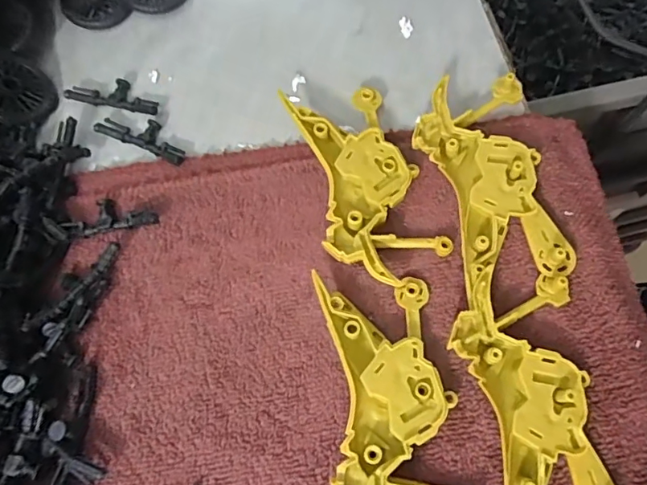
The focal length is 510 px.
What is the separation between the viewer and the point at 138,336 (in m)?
0.226

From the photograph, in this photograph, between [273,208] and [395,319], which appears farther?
[273,208]

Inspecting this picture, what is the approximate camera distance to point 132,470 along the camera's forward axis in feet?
0.677

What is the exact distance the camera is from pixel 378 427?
0.646 ft

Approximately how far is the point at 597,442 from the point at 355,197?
14.0 centimetres

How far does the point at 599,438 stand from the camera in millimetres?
189

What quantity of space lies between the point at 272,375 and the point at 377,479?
0.059 metres

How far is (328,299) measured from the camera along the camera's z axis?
0.210 meters

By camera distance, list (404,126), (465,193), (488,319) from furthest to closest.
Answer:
1. (404,126)
2. (465,193)
3. (488,319)

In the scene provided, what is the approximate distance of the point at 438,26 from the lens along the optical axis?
26.8cm

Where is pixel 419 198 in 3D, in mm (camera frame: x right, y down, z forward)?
(45, -20, 231)

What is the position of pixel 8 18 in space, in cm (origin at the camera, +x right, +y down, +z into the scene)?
(-16.4, -11.7, 27.7)

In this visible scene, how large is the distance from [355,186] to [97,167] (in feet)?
0.427

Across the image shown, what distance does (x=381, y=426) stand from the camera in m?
0.197

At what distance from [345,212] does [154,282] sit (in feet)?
0.299

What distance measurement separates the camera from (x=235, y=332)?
22.1 centimetres

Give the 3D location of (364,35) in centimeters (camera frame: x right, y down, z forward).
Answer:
(2.2, -11.1, 27.2)

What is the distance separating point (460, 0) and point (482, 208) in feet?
0.431

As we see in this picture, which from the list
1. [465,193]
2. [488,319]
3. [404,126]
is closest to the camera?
[488,319]

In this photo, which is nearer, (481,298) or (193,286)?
(481,298)

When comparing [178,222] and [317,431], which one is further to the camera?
[178,222]

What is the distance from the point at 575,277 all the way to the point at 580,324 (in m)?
0.020

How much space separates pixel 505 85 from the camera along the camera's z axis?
0.232m
